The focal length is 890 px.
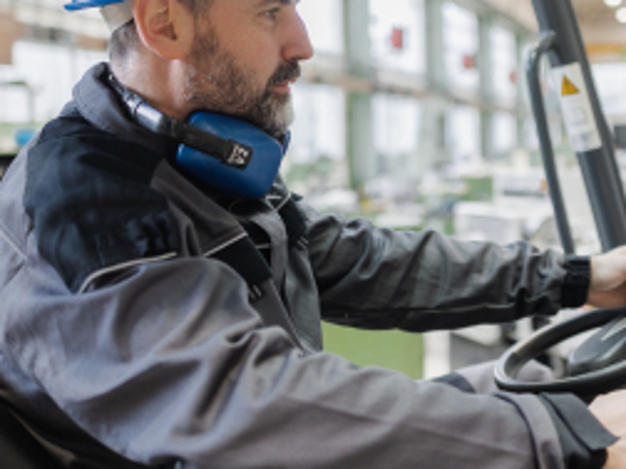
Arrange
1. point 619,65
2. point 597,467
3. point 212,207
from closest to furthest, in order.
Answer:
point 597,467, point 212,207, point 619,65

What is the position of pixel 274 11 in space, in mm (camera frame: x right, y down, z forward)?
(-61, -365, 1457)

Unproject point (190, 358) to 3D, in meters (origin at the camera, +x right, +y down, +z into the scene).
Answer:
(-0.14, 0.14, 1.08)

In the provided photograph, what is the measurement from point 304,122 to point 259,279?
500 inches

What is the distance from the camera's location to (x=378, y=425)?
107cm

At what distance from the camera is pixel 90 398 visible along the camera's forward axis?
1.14 meters

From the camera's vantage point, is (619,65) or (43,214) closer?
(43,214)

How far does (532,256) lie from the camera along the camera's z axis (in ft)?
6.04

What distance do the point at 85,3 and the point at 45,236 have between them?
46 cm

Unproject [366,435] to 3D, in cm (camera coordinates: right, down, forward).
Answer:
(7, 23, 107)

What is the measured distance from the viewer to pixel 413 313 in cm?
192

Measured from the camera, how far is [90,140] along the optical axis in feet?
4.22

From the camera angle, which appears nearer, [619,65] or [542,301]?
[542,301]

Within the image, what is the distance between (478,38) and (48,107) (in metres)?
15.2

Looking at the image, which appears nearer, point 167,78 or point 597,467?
point 597,467

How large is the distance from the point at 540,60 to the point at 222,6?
1.20 meters

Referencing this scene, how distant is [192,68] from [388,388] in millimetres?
627

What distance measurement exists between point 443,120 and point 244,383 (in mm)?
18776

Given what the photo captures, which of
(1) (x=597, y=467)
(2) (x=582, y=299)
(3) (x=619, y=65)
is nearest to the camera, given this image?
(1) (x=597, y=467)

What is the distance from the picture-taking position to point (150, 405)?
112 centimetres

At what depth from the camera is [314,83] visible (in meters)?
13.6

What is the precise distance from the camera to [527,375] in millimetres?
1719

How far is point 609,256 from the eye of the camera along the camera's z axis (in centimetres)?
172
